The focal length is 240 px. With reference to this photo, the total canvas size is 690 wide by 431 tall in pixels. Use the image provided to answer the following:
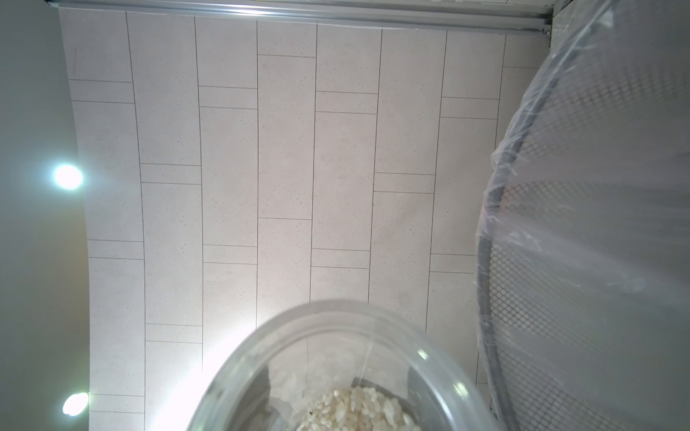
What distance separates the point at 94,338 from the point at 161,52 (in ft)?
2.01

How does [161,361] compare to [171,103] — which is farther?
[161,361]

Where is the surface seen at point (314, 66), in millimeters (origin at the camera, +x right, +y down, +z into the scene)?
(-42, -317, 508)

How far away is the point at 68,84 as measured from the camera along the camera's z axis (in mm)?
503

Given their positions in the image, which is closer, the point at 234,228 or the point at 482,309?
the point at 482,309

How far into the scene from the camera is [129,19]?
0.49 meters

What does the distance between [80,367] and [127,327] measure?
121 millimetres

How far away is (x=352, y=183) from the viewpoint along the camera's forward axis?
1.746 feet

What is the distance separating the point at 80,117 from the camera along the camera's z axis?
0.51 m

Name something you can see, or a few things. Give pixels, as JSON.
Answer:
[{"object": "moldy rice", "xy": [354, 410]}]

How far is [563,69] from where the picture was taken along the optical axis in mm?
120

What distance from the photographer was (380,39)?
0.50 m

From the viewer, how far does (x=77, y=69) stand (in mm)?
501

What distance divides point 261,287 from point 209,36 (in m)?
0.51

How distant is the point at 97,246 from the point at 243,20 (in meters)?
0.56

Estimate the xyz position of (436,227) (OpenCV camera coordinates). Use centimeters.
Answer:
(22.7, -0.3, 53.9)

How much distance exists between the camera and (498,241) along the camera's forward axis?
16.8 cm

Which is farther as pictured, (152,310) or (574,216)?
(152,310)
